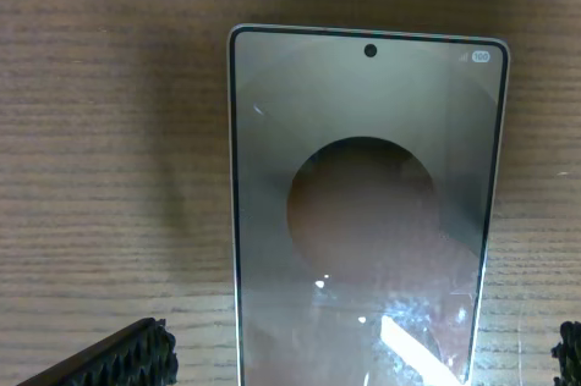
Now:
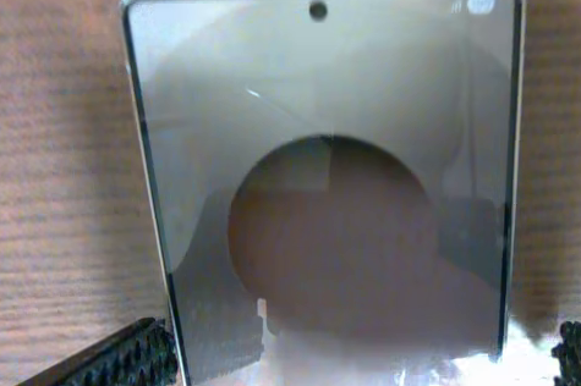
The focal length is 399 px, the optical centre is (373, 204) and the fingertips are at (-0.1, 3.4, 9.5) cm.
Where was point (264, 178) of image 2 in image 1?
[316, 168]
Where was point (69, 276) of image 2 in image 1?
[149, 231]
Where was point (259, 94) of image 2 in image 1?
[322, 105]
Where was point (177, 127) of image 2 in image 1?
[258, 126]
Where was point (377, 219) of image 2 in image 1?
[396, 200]
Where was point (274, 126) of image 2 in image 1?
[329, 128]
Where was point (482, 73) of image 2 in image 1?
[478, 104]
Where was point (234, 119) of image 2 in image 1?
[302, 121]
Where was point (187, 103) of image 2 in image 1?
[269, 108]
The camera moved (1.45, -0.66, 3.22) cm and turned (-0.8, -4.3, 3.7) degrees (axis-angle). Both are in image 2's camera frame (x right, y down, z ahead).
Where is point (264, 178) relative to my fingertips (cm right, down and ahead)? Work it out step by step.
In image 1: (316, 168)
Lens distortion: small
Corrected for the turn = (316, 168) rotated by (0.8, 4.3, -3.7) degrees = (344, 165)
Shift in x = 344 - 264 = 80 px
Pixels from centre = 344 - 373 = -29 px
Depth = (focal length · move right - pixels from centre · move ahead) / shift = (399 · 1.45 - (-29) · 3.22) / 80 = (578.55 - (-93.38)) / 80 = 671.93 / 80 = 8.4 cm
Right of the camera = (x - centre x) · depth / focal length = (264 - 373) · 8.4 / 399 = -2.3 cm
Down from the camera = (y - centre y) · depth / focal length = (178 - 204) · 8.4 / 399 = -0.5 cm
Offset = (right, down, depth) - fingertips = (-2.3, -0.5, 8.4) - (-0.1, 3.4, 9.5) = (-2.2, -3.9, -1.1) cm
Between the fingers? no
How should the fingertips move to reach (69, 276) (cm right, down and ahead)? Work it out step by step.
In image 1: (149, 231)
Lens distortion: small
Corrected for the turn = (149, 231) rotated by (0.8, 4.3, -3.7) degrees = (189, 237)
Shift in x = 189 - 69 = 120 px
Pixels from centre = 189 - 373 = -184 px
Depth = (focal length · move right - pixels from centre · move ahead) / shift = (399 · 1.45 - (-184) · 3.22) / 120 = (578.55 - (-592.48)) / 120 = 1171.03 / 120 = 9.8 cm
Right of the camera ≈ -7.6 cm
Down from the camera ≈ 1.8 cm
Offset = (right, down, depth) - fingertips = (-7.6, 1.8, 9.8) - (-0.1, 3.4, 9.5) = (-7.5, -1.6, 0.3) cm
Between the fingers? no
